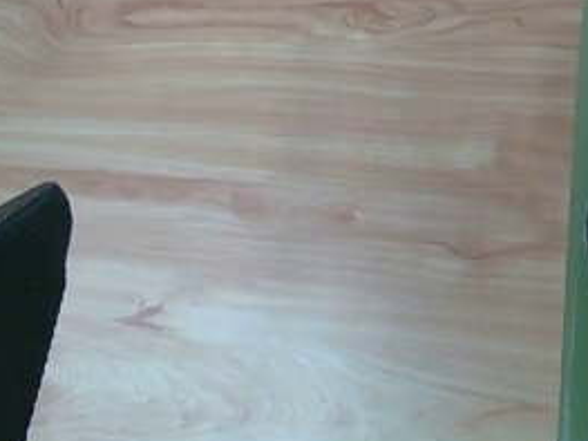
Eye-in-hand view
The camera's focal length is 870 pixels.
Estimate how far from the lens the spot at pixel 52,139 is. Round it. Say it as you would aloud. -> forty-seven centimetres
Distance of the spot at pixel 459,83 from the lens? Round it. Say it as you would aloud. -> forty centimetres
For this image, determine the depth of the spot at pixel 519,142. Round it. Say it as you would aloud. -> thirty-nine centimetres
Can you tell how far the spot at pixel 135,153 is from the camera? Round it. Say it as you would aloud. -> forty-five centimetres
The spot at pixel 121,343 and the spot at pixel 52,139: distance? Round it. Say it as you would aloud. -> twelve centimetres
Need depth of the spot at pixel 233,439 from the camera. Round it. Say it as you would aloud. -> forty-two centimetres
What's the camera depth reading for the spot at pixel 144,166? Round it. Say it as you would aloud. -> forty-five centimetres
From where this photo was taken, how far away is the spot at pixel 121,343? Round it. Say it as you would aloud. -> forty-four centimetres
